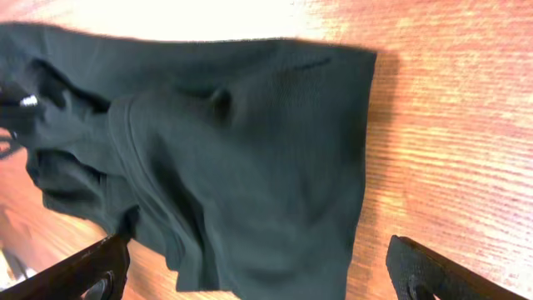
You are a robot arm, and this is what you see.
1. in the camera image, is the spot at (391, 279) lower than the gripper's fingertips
Yes.
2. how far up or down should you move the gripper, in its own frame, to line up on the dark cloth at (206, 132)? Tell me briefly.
About 21 millimetres up.
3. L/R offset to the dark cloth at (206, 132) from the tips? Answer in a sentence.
My estimate is 30 millimetres left.
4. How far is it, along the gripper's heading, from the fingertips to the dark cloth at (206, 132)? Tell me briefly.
Close to 59 millimetres.
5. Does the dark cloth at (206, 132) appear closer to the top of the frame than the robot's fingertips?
Yes.
